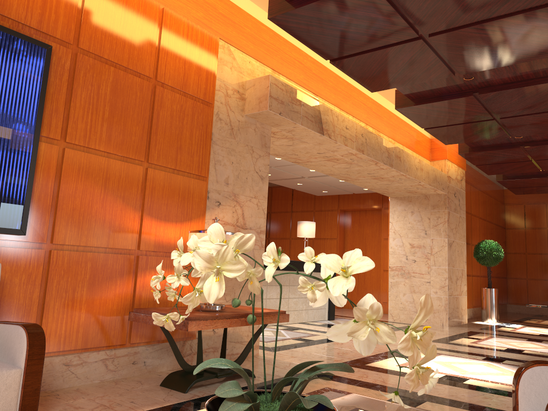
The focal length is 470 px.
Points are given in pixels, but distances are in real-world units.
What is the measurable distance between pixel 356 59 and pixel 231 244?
434 centimetres

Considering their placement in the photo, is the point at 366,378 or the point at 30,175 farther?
the point at 366,378

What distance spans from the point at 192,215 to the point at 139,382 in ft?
5.23

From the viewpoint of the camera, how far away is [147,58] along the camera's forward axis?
14.5 ft

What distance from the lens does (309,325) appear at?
28.2 feet

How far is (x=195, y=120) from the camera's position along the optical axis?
485 cm

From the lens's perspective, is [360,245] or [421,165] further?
[360,245]

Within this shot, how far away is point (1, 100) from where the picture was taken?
333 centimetres

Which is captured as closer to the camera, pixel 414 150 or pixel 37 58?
pixel 37 58

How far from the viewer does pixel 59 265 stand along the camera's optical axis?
3636 millimetres

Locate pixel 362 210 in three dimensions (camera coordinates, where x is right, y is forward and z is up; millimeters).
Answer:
(2423, 12971, -643)

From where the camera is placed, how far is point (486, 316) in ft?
36.8

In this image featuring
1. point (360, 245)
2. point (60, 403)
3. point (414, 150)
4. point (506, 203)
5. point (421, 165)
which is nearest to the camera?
point (60, 403)

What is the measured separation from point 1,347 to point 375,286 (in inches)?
421

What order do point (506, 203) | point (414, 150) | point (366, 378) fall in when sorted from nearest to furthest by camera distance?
point (366, 378) < point (414, 150) < point (506, 203)

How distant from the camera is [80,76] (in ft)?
12.7

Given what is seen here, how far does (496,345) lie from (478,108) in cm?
364

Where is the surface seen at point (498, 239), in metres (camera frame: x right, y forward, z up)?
(6.98, 14.75, -1.65)

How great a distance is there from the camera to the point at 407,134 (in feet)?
30.9

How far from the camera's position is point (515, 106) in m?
6.30

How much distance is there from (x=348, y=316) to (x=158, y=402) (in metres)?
8.00

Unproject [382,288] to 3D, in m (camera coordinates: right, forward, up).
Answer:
(2.76, 12.00, -2.59)

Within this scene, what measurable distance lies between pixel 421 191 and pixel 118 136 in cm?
737
